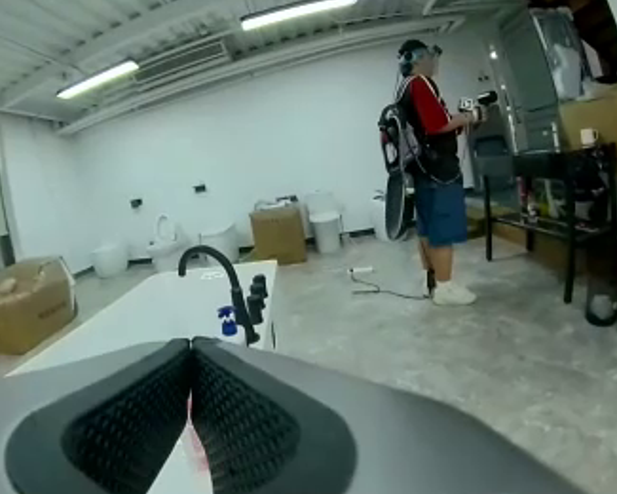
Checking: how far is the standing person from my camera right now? 1.84 meters
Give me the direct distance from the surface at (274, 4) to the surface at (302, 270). 3.07 meters
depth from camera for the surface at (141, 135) 3.65 meters
